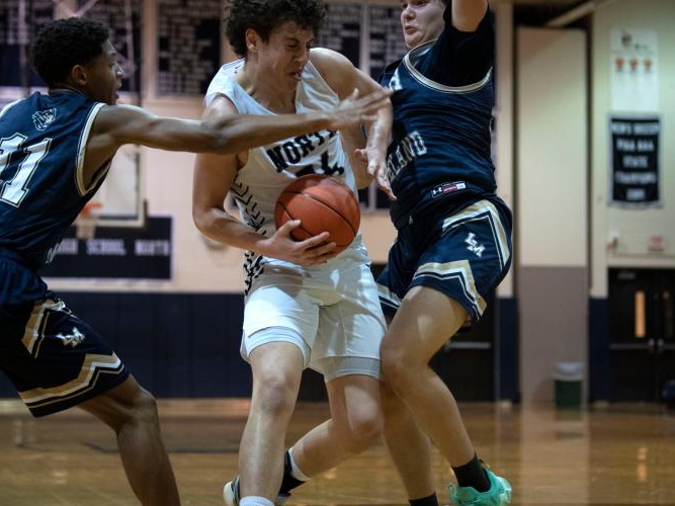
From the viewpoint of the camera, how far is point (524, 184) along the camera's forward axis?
55.0 feet

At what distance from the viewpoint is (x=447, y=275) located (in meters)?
3.89

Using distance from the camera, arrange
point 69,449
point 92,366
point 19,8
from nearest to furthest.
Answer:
point 92,366
point 69,449
point 19,8

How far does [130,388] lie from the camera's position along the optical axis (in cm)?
360

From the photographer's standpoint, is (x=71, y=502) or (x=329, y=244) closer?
(x=329, y=244)

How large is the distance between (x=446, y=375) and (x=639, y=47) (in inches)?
224

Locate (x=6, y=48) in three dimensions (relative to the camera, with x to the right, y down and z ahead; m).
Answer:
(-4.33, -2.68, 15.19)

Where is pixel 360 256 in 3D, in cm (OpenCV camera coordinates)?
(8, 1, 409)

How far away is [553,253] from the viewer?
664 inches

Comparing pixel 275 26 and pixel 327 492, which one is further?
pixel 327 492

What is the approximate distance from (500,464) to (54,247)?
5021 millimetres

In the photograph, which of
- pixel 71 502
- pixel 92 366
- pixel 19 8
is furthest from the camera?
pixel 19 8

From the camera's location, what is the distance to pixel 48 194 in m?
3.57

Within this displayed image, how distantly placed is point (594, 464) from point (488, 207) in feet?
14.6

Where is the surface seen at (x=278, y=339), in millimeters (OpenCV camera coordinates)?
(-186, 274, 3665)

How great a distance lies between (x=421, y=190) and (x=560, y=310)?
13061 millimetres

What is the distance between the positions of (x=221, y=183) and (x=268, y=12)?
0.58m

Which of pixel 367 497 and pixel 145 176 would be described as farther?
pixel 145 176

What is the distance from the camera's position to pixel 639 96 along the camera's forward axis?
56.2 feet

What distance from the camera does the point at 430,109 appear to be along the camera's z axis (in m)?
4.21

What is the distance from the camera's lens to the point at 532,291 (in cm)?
1677

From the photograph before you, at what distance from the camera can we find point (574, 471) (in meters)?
7.57

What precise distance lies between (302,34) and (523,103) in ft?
43.6
